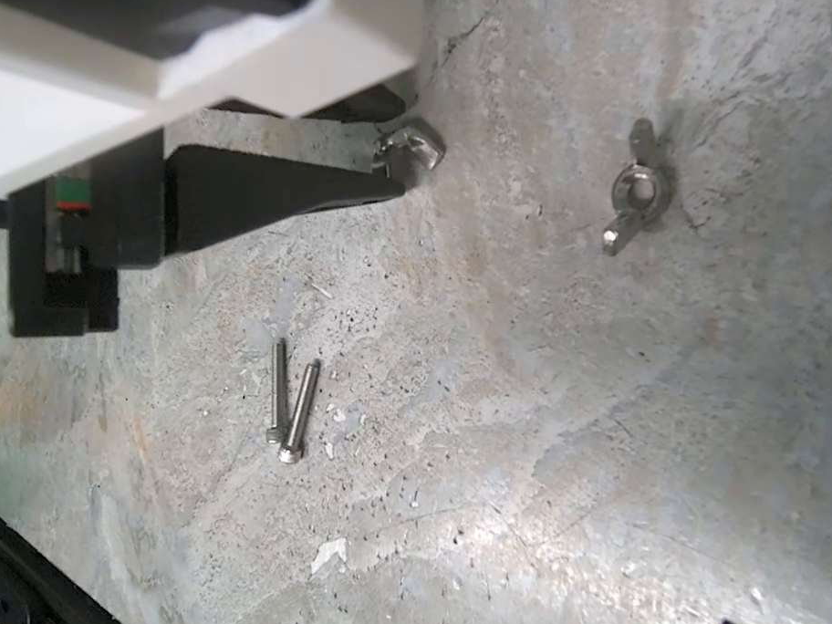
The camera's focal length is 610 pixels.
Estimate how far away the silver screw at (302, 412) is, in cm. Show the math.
Actual size: about 3.8 cm
Edge pixels: (287, 462), (319, 361)
Size in the image = sqrt((319 - 287)^2 + (462 - 361)^2) = 106 px
Distance = focal length * actual size / size in the image = 610 * 3.8 / 106 = 21.9 cm
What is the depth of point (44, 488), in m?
0.397
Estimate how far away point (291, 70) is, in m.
0.084
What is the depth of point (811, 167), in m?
0.126
